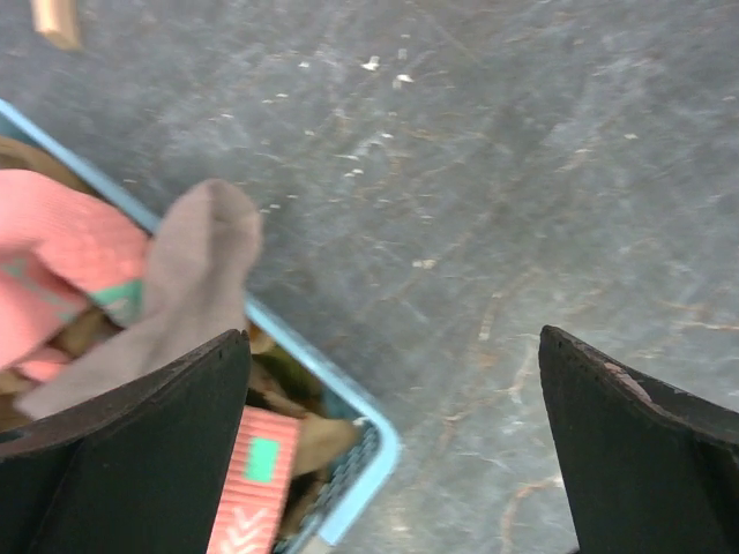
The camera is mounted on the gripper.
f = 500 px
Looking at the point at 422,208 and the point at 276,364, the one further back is the point at 422,208.
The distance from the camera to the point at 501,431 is 32.0 cm.
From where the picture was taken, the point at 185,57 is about 35.5 cm away.
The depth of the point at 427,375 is 32.6 cm.
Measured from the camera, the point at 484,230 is 33.0 cm away.
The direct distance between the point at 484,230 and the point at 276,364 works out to 15.9 cm.
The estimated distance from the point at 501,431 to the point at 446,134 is 20.1 cm.
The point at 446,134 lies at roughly 33.7 cm from the camera.
